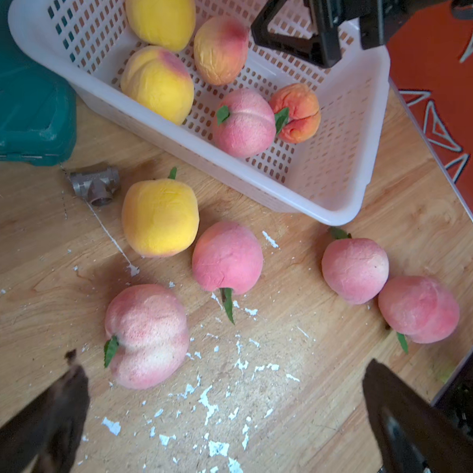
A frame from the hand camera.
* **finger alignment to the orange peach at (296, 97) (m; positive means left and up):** (-0.096, 0.076)
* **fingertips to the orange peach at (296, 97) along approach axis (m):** 0.291
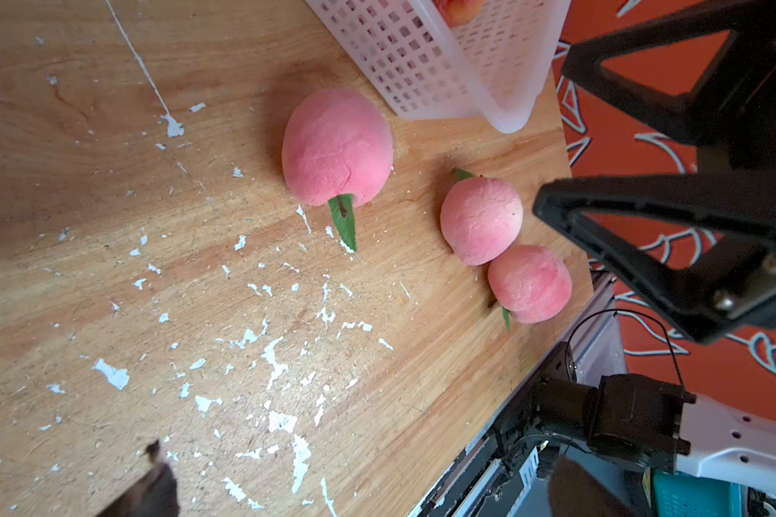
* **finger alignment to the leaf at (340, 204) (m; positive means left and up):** (0.007, 0.021)
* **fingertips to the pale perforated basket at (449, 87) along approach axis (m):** 0.218
